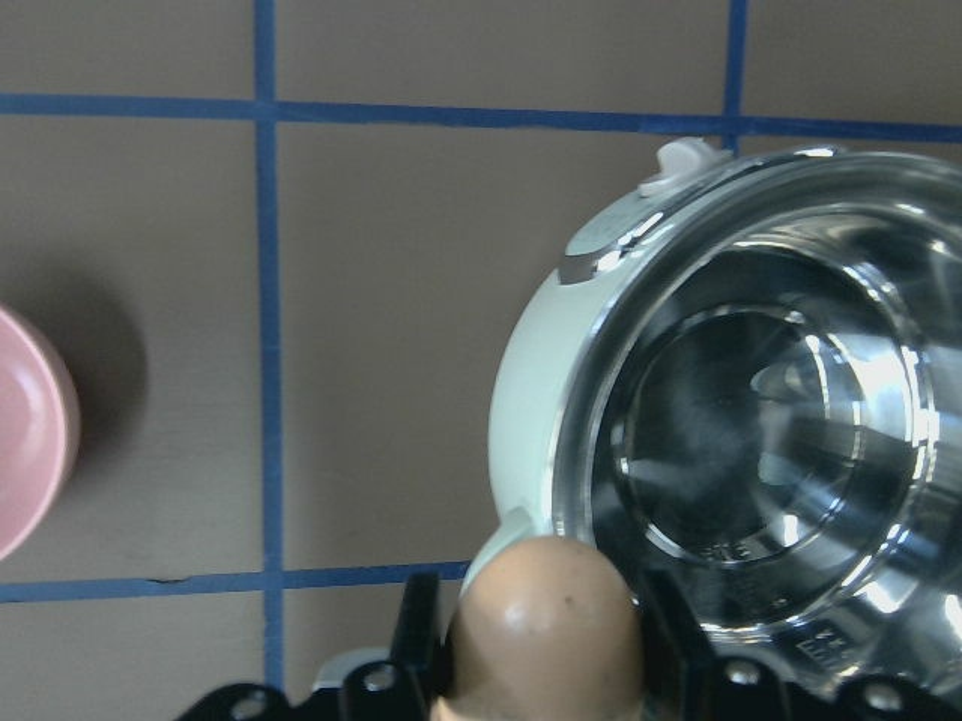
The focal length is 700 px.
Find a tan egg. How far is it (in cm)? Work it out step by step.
Location: (546, 624)
Edge pixels: (450, 628), (639, 628)
Size in the image = 639 - 450 = 189 px
Physical size: about 3.9 cm
Depth = focal length * physical size / size in the image = 700 * 3.9 / 189 = 14.4 cm
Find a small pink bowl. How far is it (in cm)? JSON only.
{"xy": [38, 394], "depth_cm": 33.3}
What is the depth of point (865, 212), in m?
0.273
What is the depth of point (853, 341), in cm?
34.4
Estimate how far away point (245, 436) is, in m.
0.355
